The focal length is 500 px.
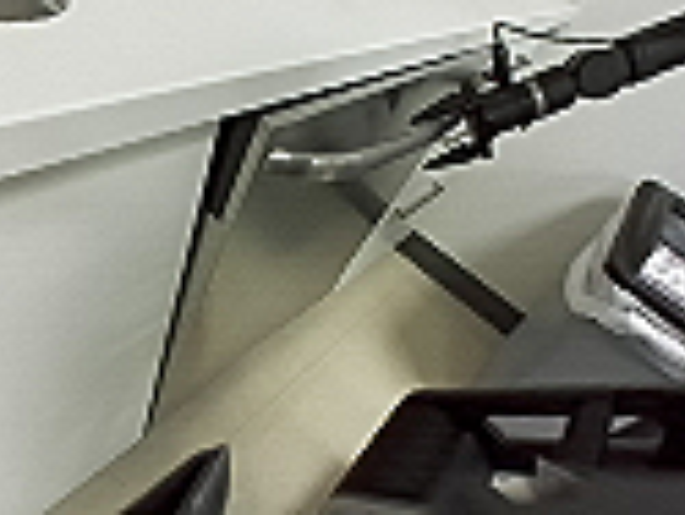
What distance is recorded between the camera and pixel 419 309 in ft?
5.409

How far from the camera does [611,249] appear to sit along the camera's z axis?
93.7 cm

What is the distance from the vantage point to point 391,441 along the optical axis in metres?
0.584

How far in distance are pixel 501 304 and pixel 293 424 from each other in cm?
82.9

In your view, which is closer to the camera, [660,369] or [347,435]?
[660,369]

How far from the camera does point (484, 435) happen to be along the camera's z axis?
57.3 cm

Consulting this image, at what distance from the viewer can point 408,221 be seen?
5.309 feet

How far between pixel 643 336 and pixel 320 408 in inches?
28.17

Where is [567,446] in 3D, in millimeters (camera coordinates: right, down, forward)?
(195, 166, 453)

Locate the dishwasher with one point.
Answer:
(293, 276)

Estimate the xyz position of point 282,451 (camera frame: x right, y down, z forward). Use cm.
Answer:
(-13.9, 44.5, 112.7)

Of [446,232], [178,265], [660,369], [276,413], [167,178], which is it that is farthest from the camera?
[446,232]

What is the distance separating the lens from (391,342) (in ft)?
4.905

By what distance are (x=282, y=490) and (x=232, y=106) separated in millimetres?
913

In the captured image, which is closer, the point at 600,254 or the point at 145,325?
the point at 145,325

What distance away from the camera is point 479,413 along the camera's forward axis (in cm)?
57.2

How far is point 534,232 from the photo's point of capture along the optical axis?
59.92 inches

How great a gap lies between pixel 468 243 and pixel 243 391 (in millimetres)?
868
